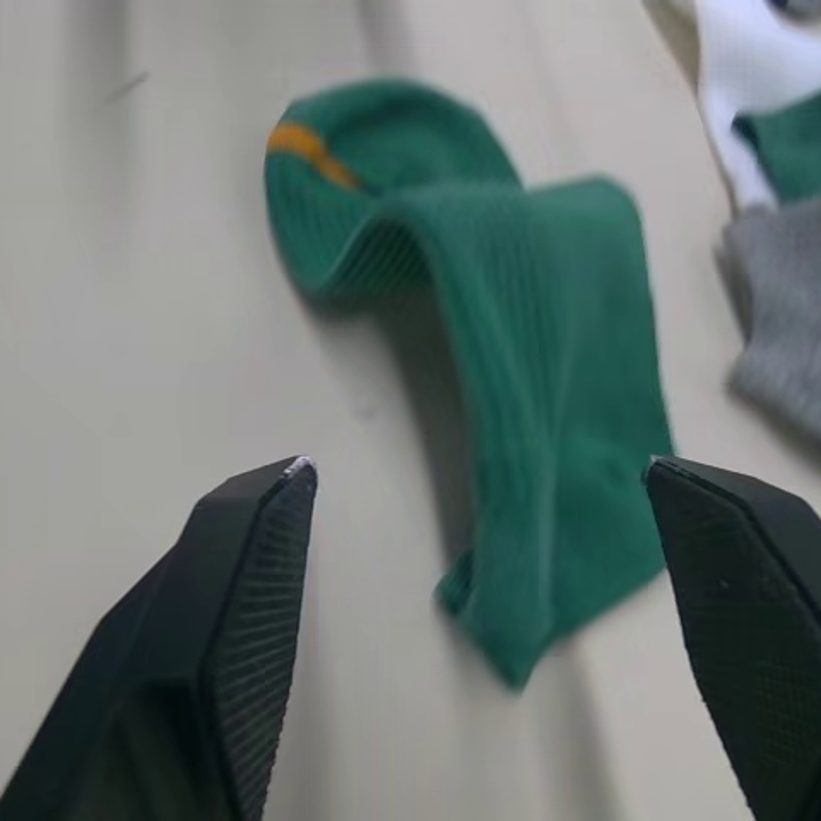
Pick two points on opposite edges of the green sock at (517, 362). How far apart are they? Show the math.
Physical size ~ 15.8 cm
Edges: (389, 82), (625, 595)
Size in pixels = sqrt((625 - 389)**2 + (595 - 82)**2) = 565 px
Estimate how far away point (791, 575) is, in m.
0.066
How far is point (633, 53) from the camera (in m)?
0.265
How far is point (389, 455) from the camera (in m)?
0.158
